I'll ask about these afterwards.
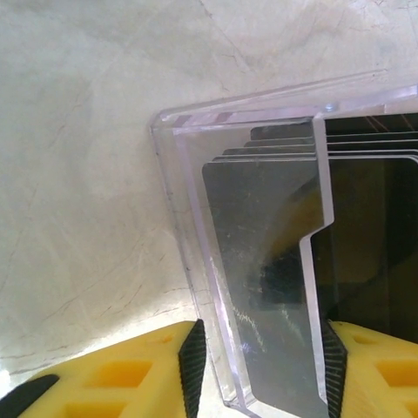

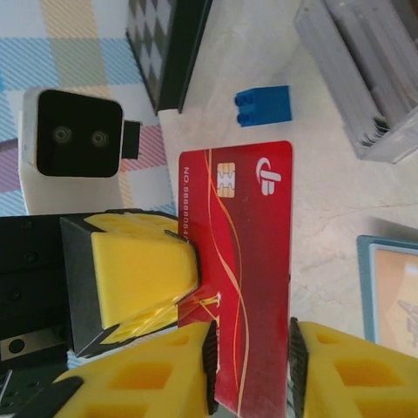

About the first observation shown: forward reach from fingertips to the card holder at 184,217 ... 2.3 cm
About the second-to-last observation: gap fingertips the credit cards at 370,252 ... 3.9 cm
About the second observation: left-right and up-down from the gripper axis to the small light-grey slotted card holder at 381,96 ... Right 6.3 cm, up 4.9 cm
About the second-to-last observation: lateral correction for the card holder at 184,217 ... Left
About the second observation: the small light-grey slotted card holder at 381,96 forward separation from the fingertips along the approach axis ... 10.5 cm
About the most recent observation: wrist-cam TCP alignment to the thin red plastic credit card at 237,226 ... Left 0.4 cm, up 2.2 cm
